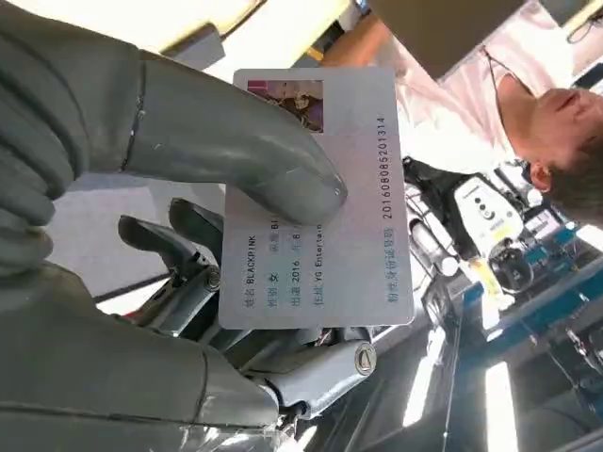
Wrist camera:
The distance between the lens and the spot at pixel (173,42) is 19 inches.
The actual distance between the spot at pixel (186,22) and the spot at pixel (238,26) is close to 3 inches.
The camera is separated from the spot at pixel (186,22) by 18 inches.
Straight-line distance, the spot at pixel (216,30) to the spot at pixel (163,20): 3 inches.
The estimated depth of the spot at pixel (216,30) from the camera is 19 inches.
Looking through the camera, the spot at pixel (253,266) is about 5 inches away.
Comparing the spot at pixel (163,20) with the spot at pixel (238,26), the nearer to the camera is the spot at pixel (163,20).
